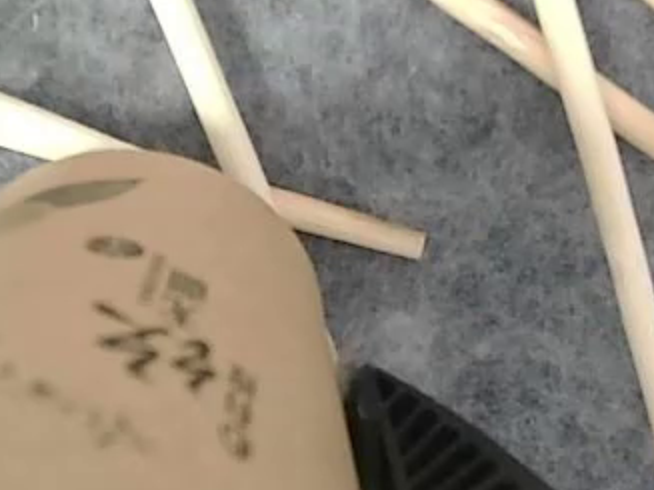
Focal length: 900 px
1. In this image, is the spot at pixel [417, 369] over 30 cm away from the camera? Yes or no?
no
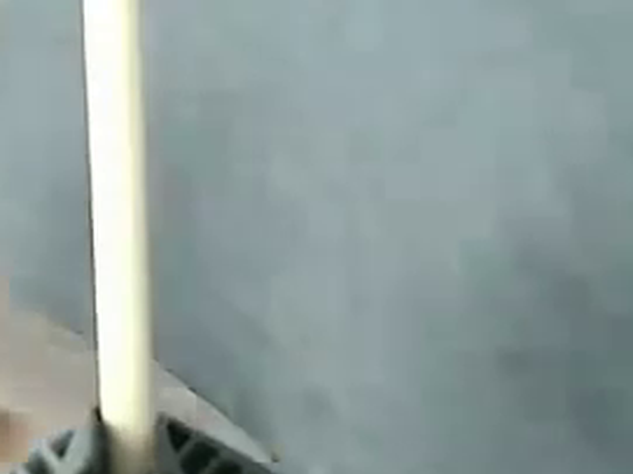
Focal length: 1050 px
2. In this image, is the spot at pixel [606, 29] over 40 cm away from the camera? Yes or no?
no
